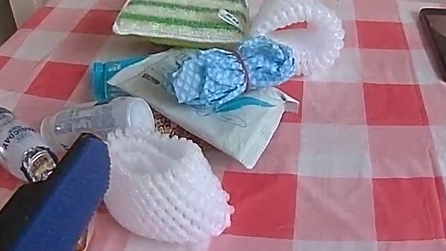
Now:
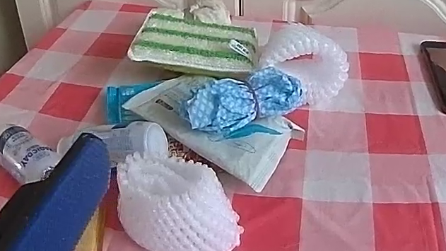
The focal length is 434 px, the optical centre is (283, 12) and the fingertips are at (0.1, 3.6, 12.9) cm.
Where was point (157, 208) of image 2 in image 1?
[139, 188]
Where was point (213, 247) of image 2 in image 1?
[201, 229]
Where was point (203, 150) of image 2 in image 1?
[191, 126]
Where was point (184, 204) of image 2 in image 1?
[167, 183]
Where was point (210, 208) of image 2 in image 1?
[196, 188]
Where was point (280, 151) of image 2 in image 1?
[273, 125]
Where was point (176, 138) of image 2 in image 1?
[162, 113]
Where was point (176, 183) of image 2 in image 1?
[159, 160]
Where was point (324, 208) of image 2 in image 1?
[321, 185]
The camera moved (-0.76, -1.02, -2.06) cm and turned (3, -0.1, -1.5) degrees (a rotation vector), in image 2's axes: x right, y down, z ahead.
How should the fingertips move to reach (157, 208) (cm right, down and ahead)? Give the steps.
In image 1: (139, 188)
Lens distortion: large, but it mostly cancels out here
Corrected for the turn = (139, 188) rotated by (-3, 0.1, 1.5) degrees = (132, 211)
Parallax in x = 132 - 157 = -25 px
Pixels from centre = 132 - 283 = -151 px
Depth = (focal length * move right - pixels from centre * move ahead) / parallax = (434 * (-0.76) - (-151) * (-2.06)) / (-25) = (-329.84 - 311.06) / (-25) = -640.9 / (-25) = 25.6 cm
Right of the camera ≈ -8.3 cm
Down from the camera ≈ 13.0 cm
From the fingertips = (right, down, depth) - fingertips = (-8.3, 13.0, 25.6) - (0.1, 3.6, 12.9) = (-8.4, 9.4, 12.7) cm
Between the fingers? no
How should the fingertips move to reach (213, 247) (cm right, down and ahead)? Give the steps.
In image 1: (201, 229)
Lens distortion: large, but it mostly cancels out here
Corrected for the turn = (201, 229) rotated by (-3, 0.1, 1.5) degrees = (193, 256)
Parallax in x = 193 - 213 = -20 px
Pixels from centre = 193 - 283 = -90 px
Depth = (focal length * move right - pixels from centre * move ahead) / parallax = (434 * (-0.76) - (-90) * (-2.06)) / (-20) = (-329.84 - 185.4) / (-20) = -515.24 / (-20) = 25.8 cm
Right of the camera ≈ -4.7 cm
Down from the camera ≈ 15.9 cm
From the fingertips = (right, down, depth) - fingertips = (-4.7, 15.9, 25.8) - (0.1, 3.6, 12.9) = (-4.8, 12.3, 12.9) cm
Between the fingers? no
